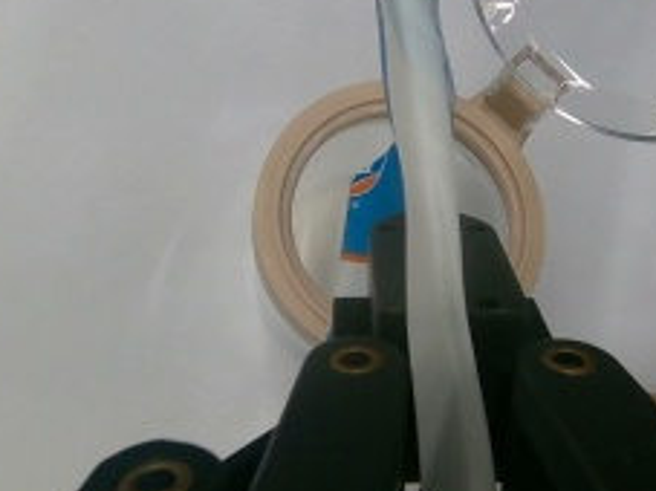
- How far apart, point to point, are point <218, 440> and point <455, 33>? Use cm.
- 20.5 cm
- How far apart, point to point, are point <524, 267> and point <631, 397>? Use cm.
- 10.2 cm
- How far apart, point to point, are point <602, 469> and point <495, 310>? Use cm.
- 3.5 cm
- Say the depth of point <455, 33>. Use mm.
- 289 mm
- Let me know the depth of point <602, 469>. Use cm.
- 5.8 cm
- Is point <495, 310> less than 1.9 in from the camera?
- No
